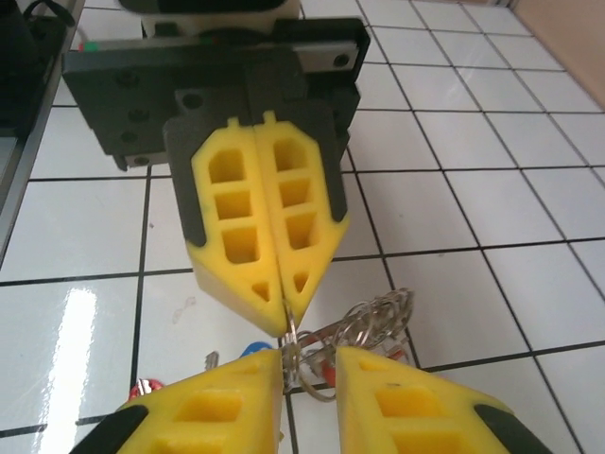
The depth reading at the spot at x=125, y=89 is 0.116m.
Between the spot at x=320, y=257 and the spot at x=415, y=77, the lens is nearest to the spot at x=320, y=257.
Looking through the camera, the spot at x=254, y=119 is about 0.114m away.
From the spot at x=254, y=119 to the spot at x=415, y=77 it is 0.459m.
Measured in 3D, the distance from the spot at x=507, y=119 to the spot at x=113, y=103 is 0.495m.
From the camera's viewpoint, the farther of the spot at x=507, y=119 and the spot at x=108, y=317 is the spot at x=507, y=119.
